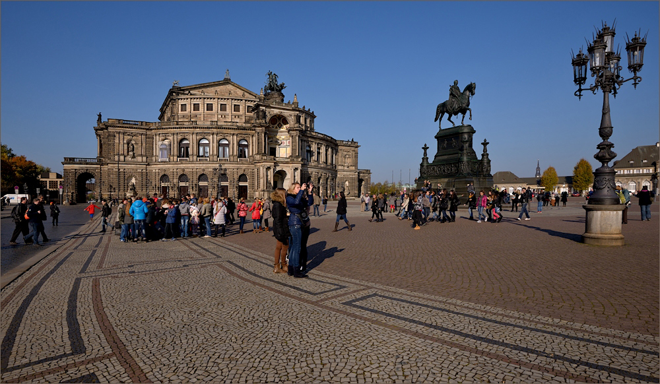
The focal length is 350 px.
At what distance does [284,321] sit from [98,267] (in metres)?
6.31

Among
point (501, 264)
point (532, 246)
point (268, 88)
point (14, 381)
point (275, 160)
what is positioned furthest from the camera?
point (268, 88)

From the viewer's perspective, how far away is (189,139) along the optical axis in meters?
59.7

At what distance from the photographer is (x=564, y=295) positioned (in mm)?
5805

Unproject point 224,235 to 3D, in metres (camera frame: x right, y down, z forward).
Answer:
(-4.54, 1.88, 14.97)

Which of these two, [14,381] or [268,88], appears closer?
[14,381]

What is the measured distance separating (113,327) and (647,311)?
24.4 feet

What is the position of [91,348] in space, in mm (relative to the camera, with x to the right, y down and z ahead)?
(-2768, 1811, 4051)

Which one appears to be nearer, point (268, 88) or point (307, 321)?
point (307, 321)

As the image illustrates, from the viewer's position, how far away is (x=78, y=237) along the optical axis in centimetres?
1474

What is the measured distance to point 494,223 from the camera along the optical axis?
18219mm

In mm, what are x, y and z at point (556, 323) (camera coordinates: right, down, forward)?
(3022, 1760, 4668)

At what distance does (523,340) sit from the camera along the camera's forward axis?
4148 mm

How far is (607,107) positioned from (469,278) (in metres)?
7.92

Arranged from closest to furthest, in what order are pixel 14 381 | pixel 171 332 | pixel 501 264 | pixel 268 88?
1. pixel 14 381
2. pixel 171 332
3. pixel 501 264
4. pixel 268 88

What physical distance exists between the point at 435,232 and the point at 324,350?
38.3 ft

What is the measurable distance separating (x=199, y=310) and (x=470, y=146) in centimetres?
2760

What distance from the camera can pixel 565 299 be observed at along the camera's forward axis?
221 inches

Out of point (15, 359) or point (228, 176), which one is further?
point (228, 176)

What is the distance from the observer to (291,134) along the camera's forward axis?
2463 inches

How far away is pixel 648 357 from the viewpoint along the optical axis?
3.70 meters

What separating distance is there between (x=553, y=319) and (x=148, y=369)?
5087 millimetres

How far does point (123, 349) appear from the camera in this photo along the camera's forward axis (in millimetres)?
4020
